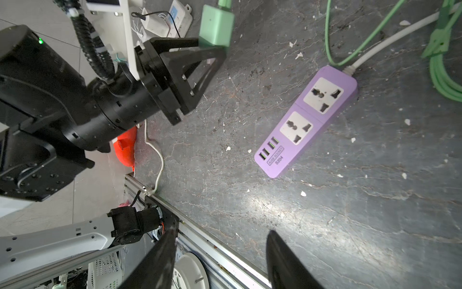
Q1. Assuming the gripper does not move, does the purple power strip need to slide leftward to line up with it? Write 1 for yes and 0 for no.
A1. 1

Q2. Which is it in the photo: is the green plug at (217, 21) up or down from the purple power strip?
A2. up

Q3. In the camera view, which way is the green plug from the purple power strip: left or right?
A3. left

